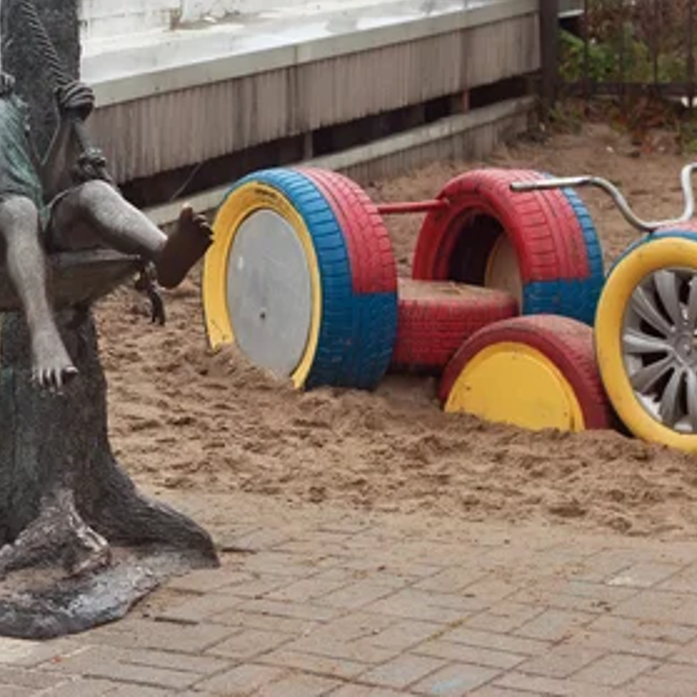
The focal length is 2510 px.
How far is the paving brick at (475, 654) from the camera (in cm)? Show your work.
Edge pixels: (417, 650), (522, 661)
Actual size ≈ 23.1 cm
Size in pixels = √((522 − 417)² + (661 − 650)²) = 106 px
Depth = focal length × actual size / size in pixels = 2510 × 23.1 / 106 = 547.0 cm
